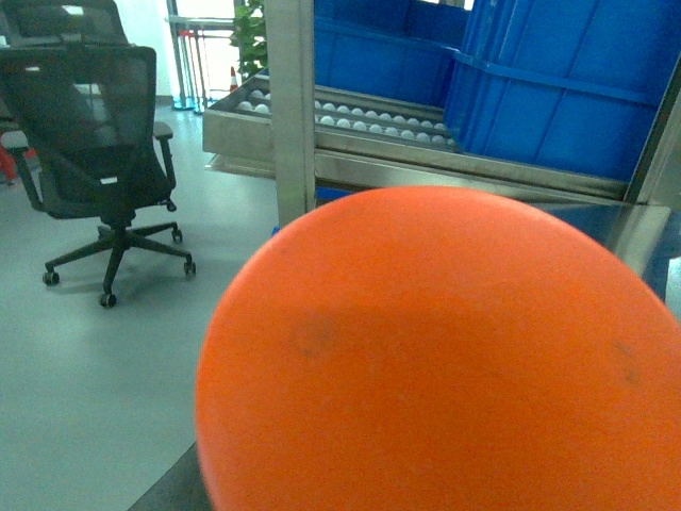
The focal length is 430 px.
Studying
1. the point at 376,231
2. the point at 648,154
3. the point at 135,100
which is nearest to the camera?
the point at 376,231

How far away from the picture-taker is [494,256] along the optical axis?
7.5 centimetres

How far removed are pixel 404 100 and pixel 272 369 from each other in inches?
49.97

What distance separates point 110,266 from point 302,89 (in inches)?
61.88

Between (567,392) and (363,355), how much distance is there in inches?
1.21

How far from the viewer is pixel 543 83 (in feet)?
2.45

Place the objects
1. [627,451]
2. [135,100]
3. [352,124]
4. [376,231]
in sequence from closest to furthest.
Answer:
[627,451]
[376,231]
[352,124]
[135,100]

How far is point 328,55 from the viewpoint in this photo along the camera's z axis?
1.16 metres

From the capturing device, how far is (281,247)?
0.262ft

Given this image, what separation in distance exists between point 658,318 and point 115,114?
73.91 inches

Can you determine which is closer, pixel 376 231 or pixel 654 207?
pixel 376 231

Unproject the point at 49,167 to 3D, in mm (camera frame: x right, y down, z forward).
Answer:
(-1121, -366, 1602)

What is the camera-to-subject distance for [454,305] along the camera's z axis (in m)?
0.07

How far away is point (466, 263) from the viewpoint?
7.4cm

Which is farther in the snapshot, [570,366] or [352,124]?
[352,124]

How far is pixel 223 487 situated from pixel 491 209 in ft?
0.22

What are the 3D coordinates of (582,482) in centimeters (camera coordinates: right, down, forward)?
(3.2, 2.9, 5.7)

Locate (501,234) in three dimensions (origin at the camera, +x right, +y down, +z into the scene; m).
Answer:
(0.028, -0.006, 0.079)

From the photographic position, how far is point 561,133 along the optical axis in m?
0.79

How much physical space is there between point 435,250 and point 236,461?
0.152 ft

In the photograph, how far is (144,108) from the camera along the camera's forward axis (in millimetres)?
1640

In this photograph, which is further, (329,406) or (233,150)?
(233,150)

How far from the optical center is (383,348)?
0.219 ft
